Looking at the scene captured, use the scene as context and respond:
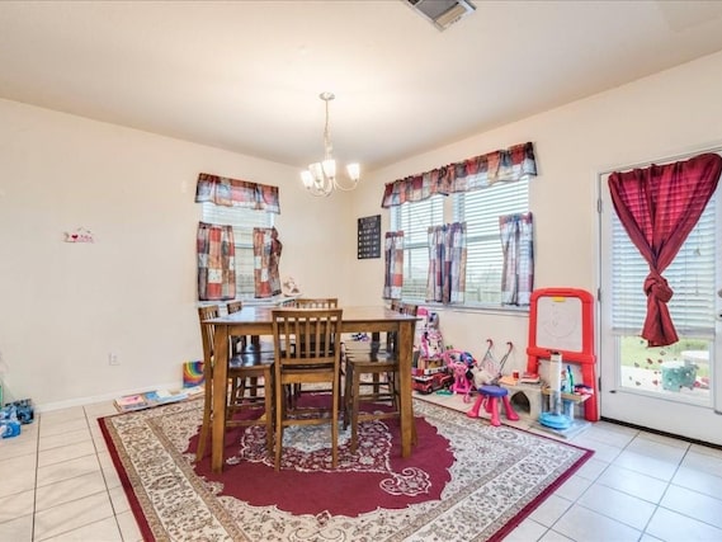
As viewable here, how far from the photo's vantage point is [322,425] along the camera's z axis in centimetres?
288

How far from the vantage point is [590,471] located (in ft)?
7.09

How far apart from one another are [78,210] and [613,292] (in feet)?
15.5

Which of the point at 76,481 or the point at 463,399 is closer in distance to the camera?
the point at 76,481

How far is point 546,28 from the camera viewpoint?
219 centimetres

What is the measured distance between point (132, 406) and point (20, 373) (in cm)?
94

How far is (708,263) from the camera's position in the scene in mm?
2460

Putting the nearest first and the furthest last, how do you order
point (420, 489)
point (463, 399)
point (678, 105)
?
point (420, 489), point (678, 105), point (463, 399)

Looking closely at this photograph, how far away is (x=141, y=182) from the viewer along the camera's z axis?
12.7 feet

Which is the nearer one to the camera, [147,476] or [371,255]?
[147,476]

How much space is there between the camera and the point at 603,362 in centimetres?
296

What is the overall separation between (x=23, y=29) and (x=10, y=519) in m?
2.71

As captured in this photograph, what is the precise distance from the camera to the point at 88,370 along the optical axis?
3.58 m

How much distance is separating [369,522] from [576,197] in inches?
115

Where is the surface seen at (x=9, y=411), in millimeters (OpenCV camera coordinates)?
(-2680, 1076, 2961)

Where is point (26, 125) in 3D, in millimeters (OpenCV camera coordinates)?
(-2873, -1255, 3324)

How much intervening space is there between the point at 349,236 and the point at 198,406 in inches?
119

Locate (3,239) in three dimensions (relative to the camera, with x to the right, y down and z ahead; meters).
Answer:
(-2.97, -0.27, 3.23)

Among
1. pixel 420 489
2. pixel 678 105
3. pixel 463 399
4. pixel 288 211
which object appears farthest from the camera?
pixel 288 211

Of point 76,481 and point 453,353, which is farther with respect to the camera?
point 453,353

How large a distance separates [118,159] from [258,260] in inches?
66.7

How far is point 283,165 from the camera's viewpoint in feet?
16.2

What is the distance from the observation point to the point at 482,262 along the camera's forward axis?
388 centimetres
